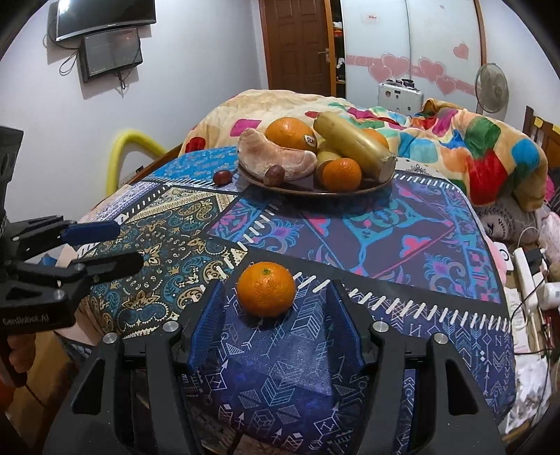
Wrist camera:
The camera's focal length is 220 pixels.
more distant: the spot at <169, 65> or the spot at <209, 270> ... the spot at <169, 65>
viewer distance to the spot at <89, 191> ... 85.2 cm
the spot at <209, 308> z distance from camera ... 8.7 cm
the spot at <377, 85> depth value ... 144.3 cm
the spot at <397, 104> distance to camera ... 122.6 cm
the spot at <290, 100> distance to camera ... 77.6 cm
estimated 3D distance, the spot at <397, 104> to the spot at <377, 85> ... 41.4 cm
